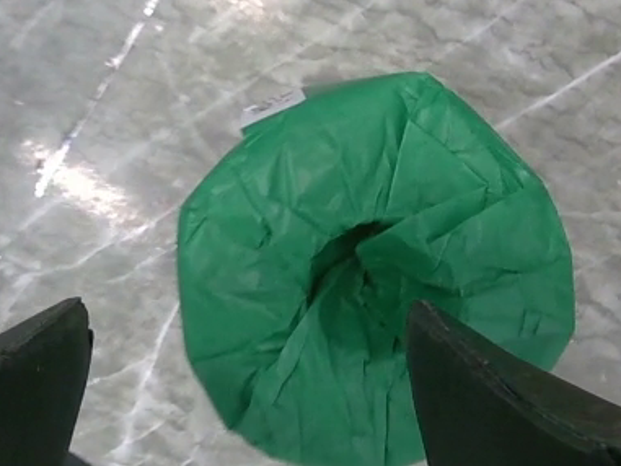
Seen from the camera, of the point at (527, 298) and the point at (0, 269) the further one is the point at (0, 269).
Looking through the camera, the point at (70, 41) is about 27.2 centimeters away.
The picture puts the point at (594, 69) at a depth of 27.9 centimeters.
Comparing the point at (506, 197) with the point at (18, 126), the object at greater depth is the point at (18, 126).
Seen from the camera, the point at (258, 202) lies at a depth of 17.0 centimeters.
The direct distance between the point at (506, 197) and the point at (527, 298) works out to 2.9 centimeters.
